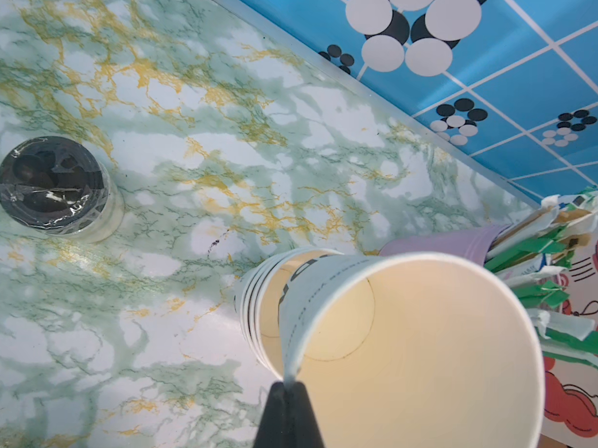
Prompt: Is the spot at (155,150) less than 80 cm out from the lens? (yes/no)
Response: yes

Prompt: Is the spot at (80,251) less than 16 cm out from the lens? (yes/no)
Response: no

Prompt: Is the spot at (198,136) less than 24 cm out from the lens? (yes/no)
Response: no

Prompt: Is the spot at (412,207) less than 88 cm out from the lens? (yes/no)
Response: yes

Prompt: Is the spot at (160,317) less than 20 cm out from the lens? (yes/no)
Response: no

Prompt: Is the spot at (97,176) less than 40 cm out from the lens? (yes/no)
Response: yes

